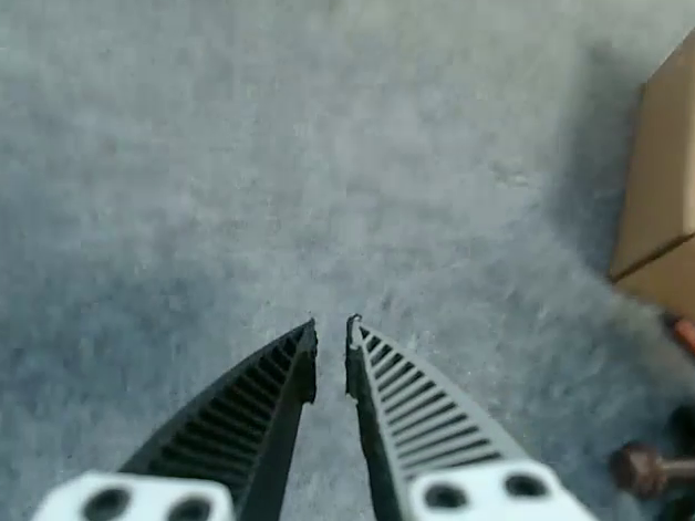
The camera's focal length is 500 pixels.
The image puts the spot at pixel (481, 17) at a depth of 31.2 cm.
Seen from the camera, of the spot at pixel (16, 201) and the spot at pixel (18, 18) the further one is the spot at pixel (18, 18).
Comparing the spot at pixel (43, 435) with the spot at pixel (645, 225), the nearer to the camera is the spot at pixel (43, 435).
The spot at pixel (680, 332) lies at roughly 22.6 cm from the camera.
The camera is separated from the spot at pixel (431, 195) by 24.3 cm.
Straight-line distance, the spot at pixel (43, 435) to the spot at pixel (18, 18): 21.4 cm.
